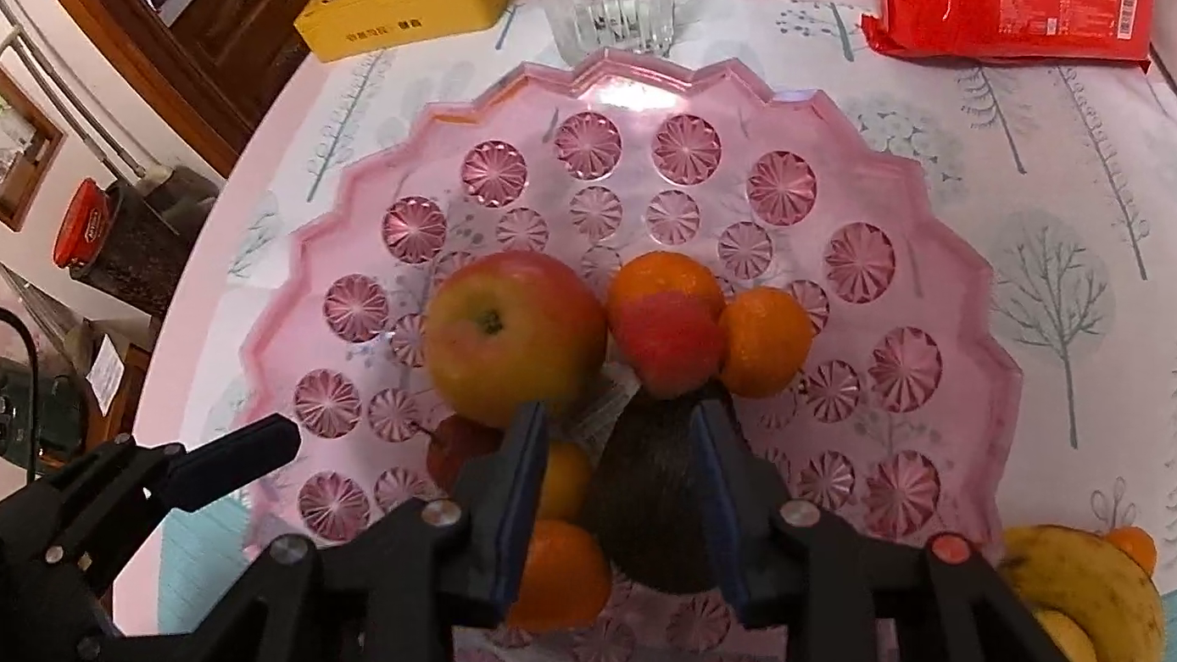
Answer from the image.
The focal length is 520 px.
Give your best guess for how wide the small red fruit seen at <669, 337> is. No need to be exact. 28 millimeters.
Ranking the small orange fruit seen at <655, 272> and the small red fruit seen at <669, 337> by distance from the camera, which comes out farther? The small orange fruit.
